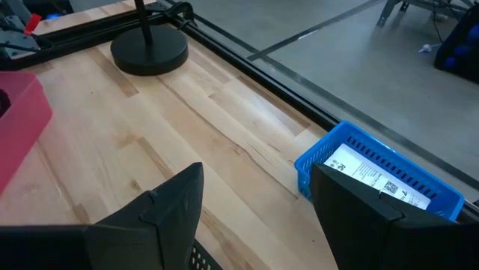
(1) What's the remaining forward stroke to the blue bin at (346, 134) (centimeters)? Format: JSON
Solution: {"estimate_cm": 22}
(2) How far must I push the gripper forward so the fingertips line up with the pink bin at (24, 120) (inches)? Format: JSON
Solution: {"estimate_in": 9}
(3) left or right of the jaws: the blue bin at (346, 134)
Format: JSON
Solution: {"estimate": "right"}
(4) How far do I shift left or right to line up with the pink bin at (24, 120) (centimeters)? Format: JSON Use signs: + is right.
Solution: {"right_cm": -31}
